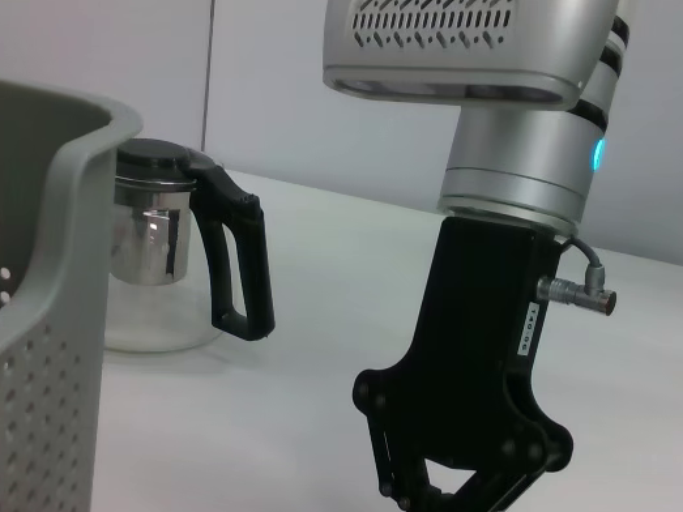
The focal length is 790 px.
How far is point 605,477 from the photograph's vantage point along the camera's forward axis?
18.01 inches

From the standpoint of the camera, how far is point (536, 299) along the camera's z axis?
0.960ft

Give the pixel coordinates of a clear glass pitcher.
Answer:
(162, 254)

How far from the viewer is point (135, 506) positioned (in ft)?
1.238

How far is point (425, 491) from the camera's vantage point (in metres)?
0.311

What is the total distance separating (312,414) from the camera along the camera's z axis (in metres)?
0.473

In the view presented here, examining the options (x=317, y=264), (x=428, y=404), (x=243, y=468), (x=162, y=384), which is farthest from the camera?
(x=317, y=264)

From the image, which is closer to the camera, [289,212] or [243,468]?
[243,468]

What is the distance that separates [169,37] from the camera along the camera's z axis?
0.864 meters

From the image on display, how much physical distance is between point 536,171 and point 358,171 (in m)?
0.630

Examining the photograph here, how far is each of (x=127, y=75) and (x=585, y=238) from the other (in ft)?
1.761

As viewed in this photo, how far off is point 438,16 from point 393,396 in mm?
143

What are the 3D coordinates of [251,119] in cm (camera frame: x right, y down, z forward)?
(-10.3, -15.6, 91.0)

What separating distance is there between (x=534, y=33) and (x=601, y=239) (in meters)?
0.687

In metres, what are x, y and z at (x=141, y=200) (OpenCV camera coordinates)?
(-0.119, -0.033, 0.474)

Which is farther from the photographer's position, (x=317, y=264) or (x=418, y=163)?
(x=418, y=163)

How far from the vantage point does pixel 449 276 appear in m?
0.296

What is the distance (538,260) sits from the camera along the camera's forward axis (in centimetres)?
28.8
